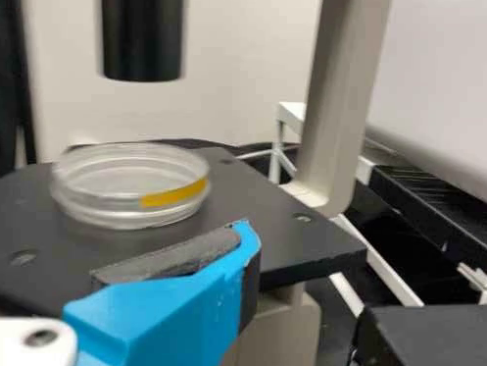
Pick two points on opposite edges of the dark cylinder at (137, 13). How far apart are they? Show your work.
Real size ≈ 4.1 cm
Edge pixels: (101, 13), (183, 13)
Apparent size = 183 - 101 = 82 px
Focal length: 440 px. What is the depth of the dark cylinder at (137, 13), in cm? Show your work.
Distance = focal length × real size / apparent size = 440 × 4.1 / 82 = 22.0 cm
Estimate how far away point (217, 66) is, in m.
0.971
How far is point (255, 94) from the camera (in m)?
1.009
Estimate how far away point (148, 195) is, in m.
0.235
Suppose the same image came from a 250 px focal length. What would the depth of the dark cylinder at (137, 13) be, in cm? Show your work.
Distance = focal length × real size / apparent size = 250 × 4.1 / 82 = 12.5 cm
